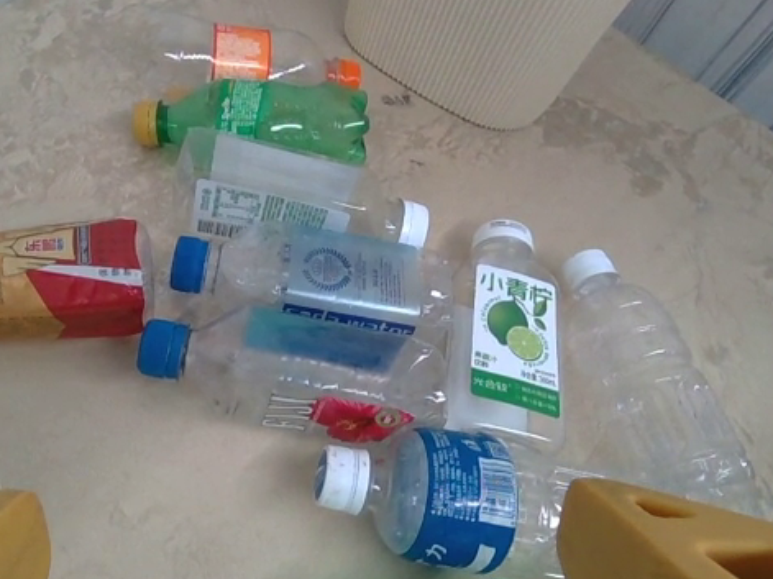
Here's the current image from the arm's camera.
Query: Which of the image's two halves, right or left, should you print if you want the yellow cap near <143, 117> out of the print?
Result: Right
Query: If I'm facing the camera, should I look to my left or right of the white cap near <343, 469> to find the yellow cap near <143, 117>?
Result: Right
